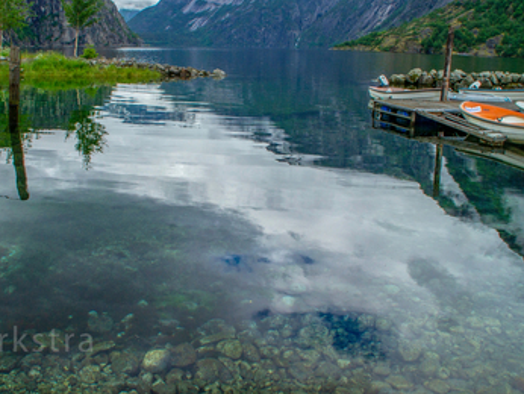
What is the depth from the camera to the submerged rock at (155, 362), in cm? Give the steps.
Opposite edges: (142, 360), (169, 360)
True size across the line of sight ≈ 33.3 cm
Size in pixels = 169 - 142 = 27 px
Focal length ≈ 480 px
Distance from the camera = focal length * true size / size in pixels = 480 * 33.3 / 27 = 592.0 cm
